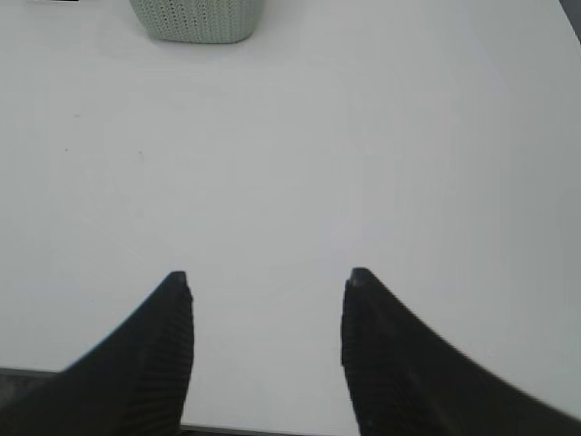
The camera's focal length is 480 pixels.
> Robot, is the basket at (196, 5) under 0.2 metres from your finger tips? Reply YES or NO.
NO
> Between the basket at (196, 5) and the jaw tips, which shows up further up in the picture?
the basket at (196, 5)
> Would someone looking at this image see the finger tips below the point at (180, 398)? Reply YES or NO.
NO
